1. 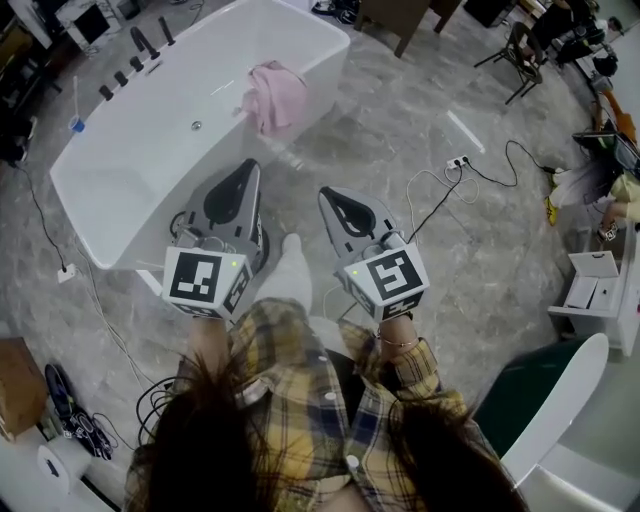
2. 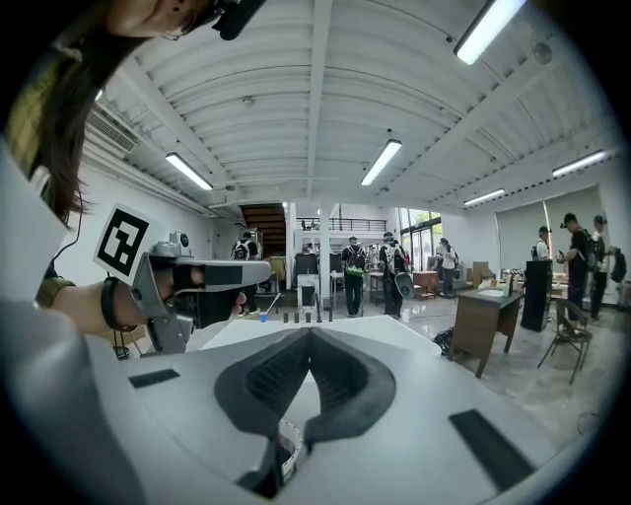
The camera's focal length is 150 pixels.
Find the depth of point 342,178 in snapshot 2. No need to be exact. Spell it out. two hundred seventy-eight centimetres
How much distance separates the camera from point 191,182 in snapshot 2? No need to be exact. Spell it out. two hundred fifty-seven centimetres
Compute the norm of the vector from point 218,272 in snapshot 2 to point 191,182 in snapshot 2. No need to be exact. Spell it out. three hundred eighty-eight centimetres
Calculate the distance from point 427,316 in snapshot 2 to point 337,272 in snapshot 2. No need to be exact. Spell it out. two hundred twenty-one centimetres
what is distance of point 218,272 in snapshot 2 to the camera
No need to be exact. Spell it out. thirteen centimetres
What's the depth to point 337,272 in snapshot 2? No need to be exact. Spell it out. three hundred sixty-four centimetres
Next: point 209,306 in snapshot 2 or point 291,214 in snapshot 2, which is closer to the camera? point 209,306 in snapshot 2
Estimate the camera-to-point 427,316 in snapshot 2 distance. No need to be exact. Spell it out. two hundred thirty-nine centimetres
